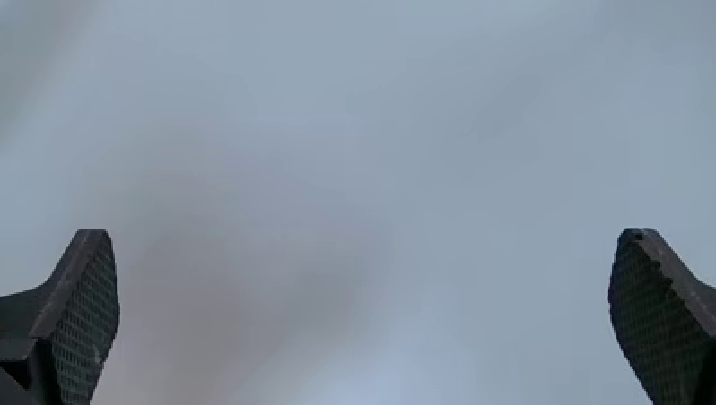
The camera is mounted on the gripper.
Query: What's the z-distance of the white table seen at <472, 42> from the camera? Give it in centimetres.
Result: 47.9 cm
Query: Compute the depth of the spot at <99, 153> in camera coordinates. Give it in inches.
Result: 16.6 in
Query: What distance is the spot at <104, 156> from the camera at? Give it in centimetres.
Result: 42.1 cm
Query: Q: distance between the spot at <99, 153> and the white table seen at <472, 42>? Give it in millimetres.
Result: 230 mm
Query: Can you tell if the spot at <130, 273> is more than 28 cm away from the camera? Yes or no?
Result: Yes
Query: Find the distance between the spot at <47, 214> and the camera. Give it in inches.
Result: 16.2 in
